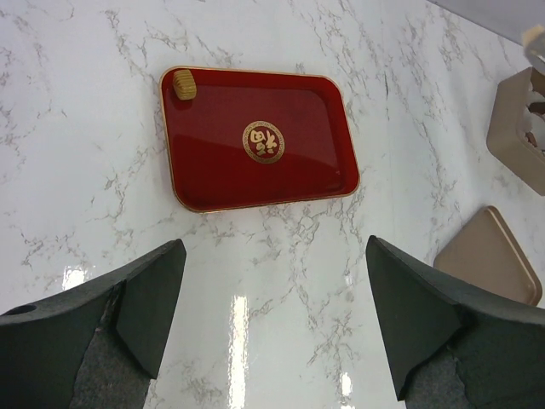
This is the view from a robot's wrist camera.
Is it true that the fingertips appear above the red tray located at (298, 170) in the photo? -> No.
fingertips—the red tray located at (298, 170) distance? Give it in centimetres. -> Approximately 28.4cm.
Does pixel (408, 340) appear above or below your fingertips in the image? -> Below.
